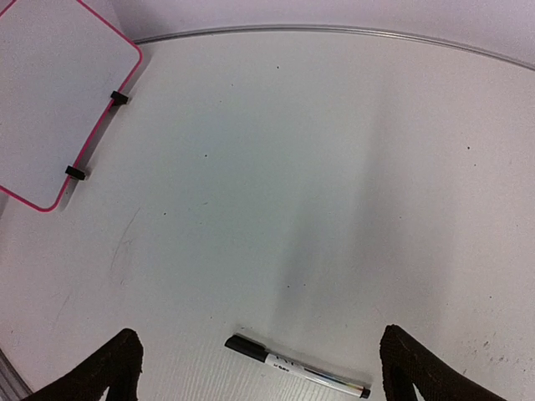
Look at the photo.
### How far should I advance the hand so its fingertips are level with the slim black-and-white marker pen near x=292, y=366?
3.2 in

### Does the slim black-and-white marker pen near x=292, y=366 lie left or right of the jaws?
Right

